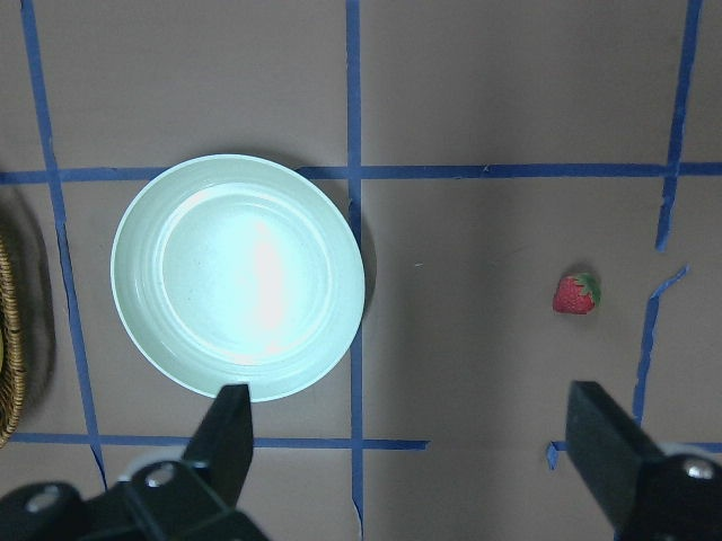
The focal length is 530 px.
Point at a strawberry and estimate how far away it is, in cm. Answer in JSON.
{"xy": [578, 295], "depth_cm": 39.0}
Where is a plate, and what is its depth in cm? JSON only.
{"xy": [237, 269], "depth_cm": 42.1}
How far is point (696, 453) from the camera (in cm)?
45.2
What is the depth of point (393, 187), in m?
0.41
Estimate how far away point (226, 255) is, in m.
0.42
